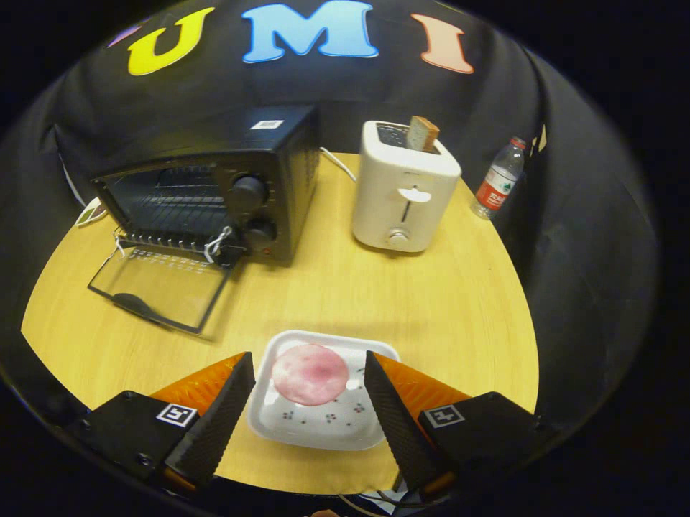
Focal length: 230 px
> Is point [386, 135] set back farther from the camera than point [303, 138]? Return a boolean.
true
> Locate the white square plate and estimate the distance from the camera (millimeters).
[310, 424], 170 millimetres
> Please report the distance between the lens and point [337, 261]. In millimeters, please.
That's 341 millimetres.
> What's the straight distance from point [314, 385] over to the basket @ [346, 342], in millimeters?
I can't find the basket in this picture.
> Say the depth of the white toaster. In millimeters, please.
Around 264 millimetres.
